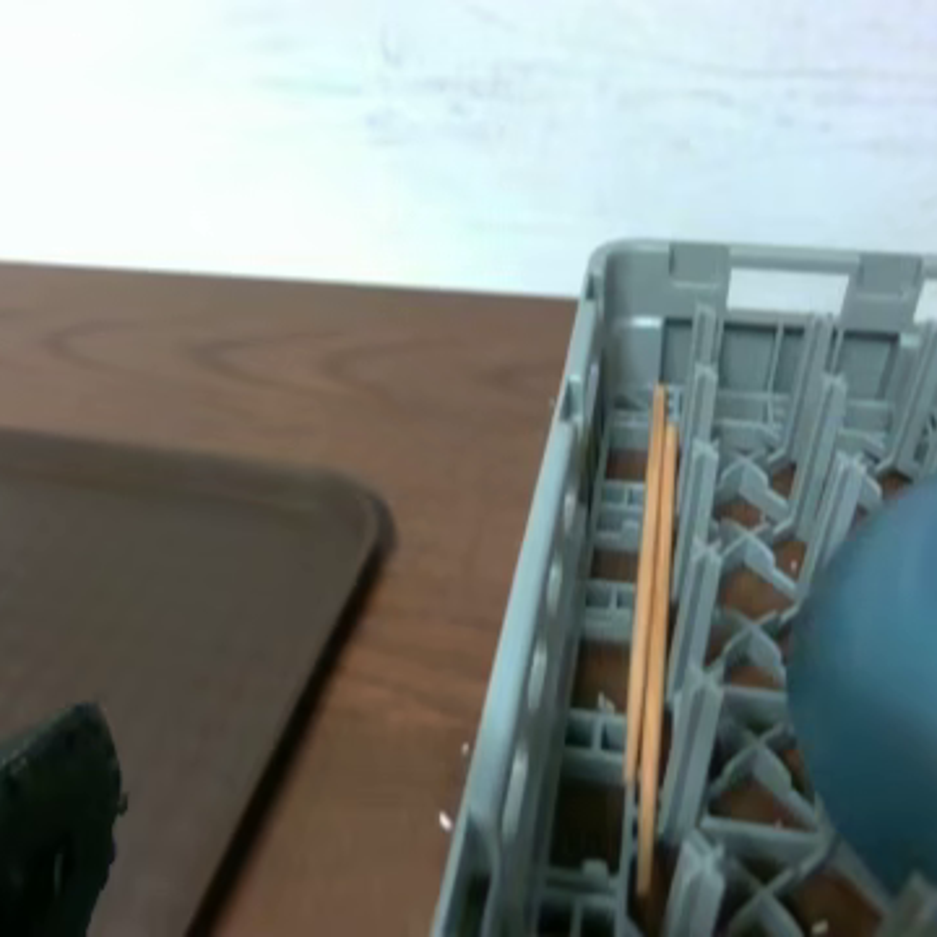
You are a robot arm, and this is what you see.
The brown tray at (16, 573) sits 0.386 m from the gripper's fingertips.
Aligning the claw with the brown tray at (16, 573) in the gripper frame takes 0.239 m to the left and 0.142 m down.
